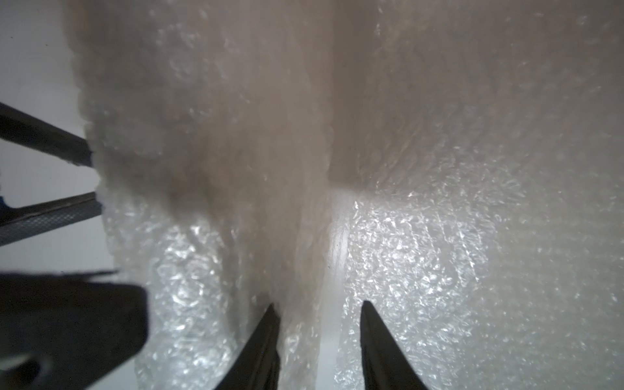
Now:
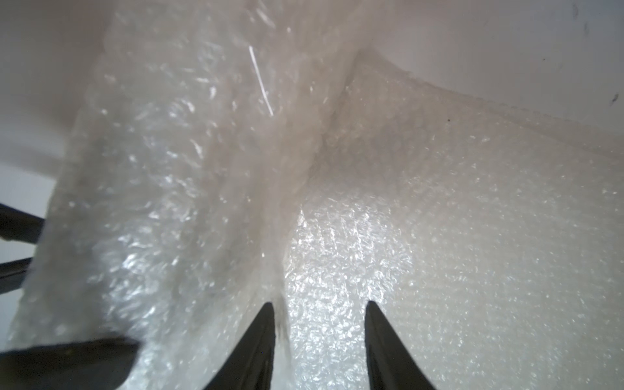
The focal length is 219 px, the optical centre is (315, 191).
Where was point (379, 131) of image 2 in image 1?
[454, 13]
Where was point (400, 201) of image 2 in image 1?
[494, 108]
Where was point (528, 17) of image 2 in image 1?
out of view
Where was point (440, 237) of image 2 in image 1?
[566, 149]
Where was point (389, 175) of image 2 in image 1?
[474, 74]
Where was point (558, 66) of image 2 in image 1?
out of view
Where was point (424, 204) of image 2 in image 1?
[534, 105]
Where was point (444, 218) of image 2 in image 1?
[570, 120]
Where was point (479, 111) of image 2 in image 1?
out of view
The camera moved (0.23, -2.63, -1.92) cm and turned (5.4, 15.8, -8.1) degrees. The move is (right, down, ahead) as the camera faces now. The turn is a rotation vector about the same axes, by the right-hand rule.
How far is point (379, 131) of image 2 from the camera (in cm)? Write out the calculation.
In image 1: (454, 13)
Lens distortion: small, but non-square pixels can throw off triangulation
Depth ≈ 16.0 cm
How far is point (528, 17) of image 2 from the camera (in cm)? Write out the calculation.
In image 1: out of view, so can't triangulate
Depth ≈ 16.4 cm
